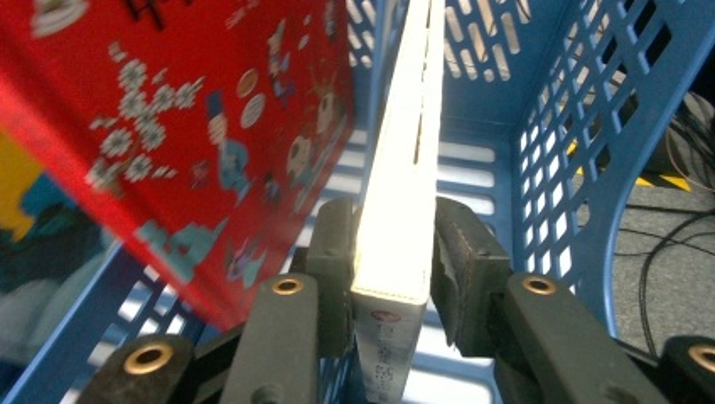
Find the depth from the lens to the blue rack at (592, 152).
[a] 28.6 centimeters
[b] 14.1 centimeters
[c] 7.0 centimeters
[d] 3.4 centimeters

[b] 14.1 centimeters

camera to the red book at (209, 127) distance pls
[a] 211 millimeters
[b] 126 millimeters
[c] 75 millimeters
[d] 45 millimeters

[b] 126 millimeters

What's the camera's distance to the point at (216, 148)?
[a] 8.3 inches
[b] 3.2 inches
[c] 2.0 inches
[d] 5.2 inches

[d] 5.2 inches

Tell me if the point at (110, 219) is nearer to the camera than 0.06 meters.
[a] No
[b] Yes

[a] No

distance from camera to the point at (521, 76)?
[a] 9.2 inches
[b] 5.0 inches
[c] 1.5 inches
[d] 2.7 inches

[a] 9.2 inches

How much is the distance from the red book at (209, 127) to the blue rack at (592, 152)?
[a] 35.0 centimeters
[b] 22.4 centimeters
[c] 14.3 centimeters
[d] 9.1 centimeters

[c] 14.3 centimeters

